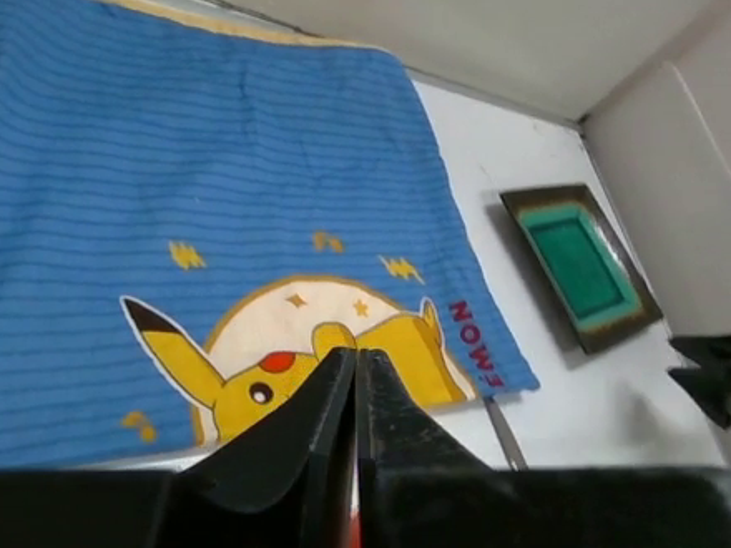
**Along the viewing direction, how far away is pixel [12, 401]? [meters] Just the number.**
0.364

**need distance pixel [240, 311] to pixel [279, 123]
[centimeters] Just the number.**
19.5

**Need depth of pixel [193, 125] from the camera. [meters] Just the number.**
0.532

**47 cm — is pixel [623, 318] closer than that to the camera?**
nope

